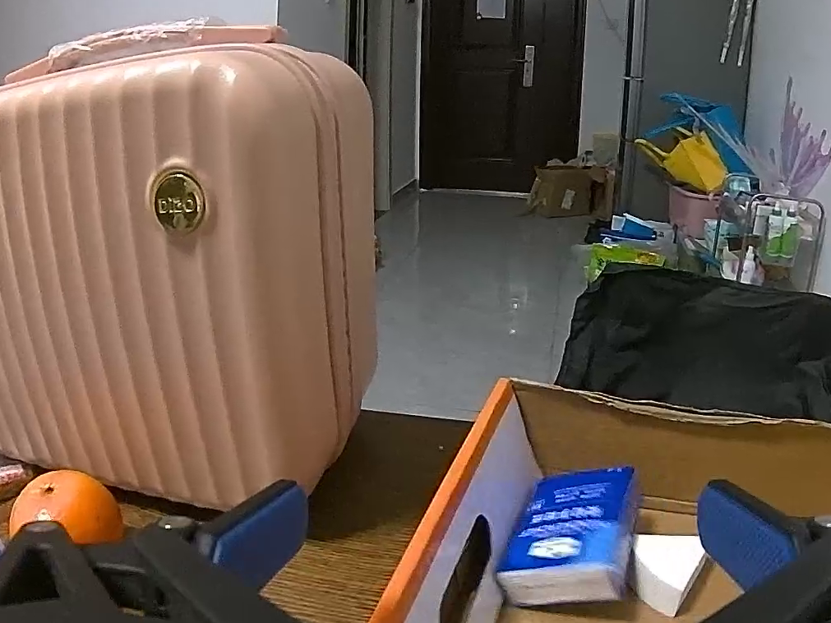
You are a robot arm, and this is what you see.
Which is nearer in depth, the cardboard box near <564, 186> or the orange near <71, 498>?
Of the cardboard box near <564, 186> and the orange near <71, 498>, the one in front from the camera's view is the orange.
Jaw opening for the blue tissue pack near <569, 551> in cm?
To grasp the blue tissue pack near <569, 551>, the gripper must open about 5.6 centimeters.
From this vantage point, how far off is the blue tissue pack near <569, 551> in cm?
The distance from the camera to the blue tissue pack near <569, 551> is 25.6 centimeters.
